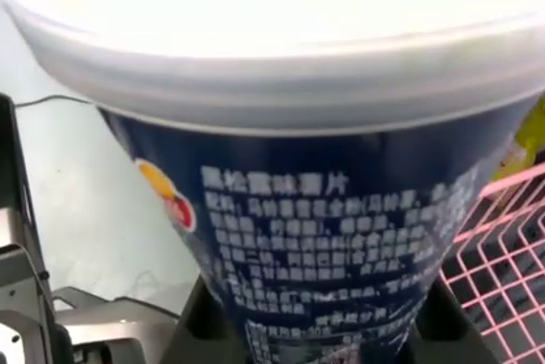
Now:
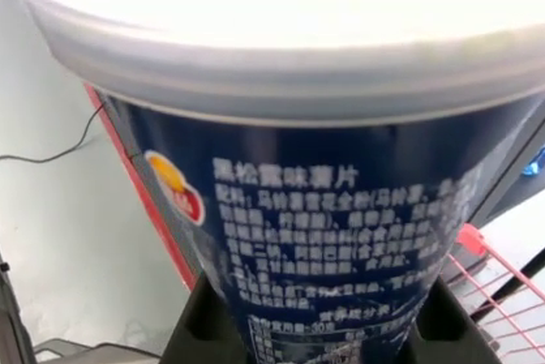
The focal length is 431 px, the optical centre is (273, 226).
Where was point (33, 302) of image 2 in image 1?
[66, 249]
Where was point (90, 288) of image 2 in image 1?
[126, 240]
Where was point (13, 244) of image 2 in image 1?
[54, 187]
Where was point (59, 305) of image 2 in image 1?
[92, 255]
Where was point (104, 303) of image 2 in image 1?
[140, 256]
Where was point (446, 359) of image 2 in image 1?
on the gripper
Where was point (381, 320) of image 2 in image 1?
on the gripper
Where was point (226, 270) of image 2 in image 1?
on the gripper
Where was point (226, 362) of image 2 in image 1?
on the gripper
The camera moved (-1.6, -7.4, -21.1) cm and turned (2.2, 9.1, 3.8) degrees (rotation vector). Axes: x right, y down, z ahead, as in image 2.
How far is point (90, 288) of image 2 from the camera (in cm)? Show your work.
Match in image 1: (126, 240)
Lens distortion: small
Corrected for the turn = (126, 240) rotated by (-2.2, -9.1, -3.8) degrees = (46, 271)
Disparity in x = 46 - 90 = -44 px
Pixels from centre = 46 - 273 = -227 px
Depth = (focal length × move right - pixels from centre × move ahead) / disparity = (431 × (-1.6) - (-227) × (-21.1)) / (-44) = (-689.6 - 4789.7) / (-44) = -5479.3 / (-44) = 124.5 cm
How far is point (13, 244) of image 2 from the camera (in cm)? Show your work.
Match in image 1: (54, 187)
Lens distortion: small
Corrected for the turn = (54, 187) rotated by (-2.2, -9.1, -3.8) degrees = (-42, 219)
Disparity in x = -42 - 13 = -55 px
Pixels from centre = -42 - 273 = -315 px
Depth = (focal length × move right - pixels from centre × move ahead) / disparity = (431 × (-1.6) - (-315) × (-21.1)) / (-55) = (-689.6 - 6646.5) / (-55) = -7336.1 / (-55) = 133.4 cm
